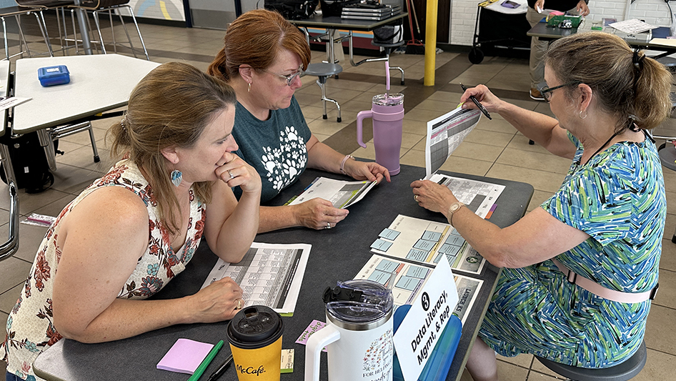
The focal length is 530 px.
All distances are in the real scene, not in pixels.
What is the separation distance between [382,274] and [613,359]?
68cm

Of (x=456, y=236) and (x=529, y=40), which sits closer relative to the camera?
(x=456, y=236)

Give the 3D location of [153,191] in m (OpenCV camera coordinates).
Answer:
(-0.44, 0.00, 1.26)

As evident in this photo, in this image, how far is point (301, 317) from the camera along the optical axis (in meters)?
1.21

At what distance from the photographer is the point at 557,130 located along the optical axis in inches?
74.3

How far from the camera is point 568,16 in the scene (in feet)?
15.1

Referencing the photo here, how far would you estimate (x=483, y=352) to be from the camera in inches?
66.3

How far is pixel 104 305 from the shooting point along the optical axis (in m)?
1.13

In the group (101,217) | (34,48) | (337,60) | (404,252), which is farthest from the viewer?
(34,48)

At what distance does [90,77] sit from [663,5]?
5873 mm

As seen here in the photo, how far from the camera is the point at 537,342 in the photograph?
153cm

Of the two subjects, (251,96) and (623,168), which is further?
(251,96)

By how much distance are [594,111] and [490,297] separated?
567 mm

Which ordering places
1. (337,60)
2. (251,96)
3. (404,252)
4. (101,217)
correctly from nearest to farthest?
(101,217)
(404,252)
(251,96)
(337,60)

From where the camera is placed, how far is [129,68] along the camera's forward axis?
3303mm

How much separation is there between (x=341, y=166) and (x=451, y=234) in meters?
0.58

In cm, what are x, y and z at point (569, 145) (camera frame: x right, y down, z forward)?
(82, -16, 188)

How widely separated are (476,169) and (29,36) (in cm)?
852

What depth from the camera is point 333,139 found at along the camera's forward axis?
458 centimetres

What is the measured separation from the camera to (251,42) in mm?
1795

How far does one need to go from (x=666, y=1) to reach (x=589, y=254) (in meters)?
5.74

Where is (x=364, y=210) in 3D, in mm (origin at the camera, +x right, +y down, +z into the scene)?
(83, 64, 1697)
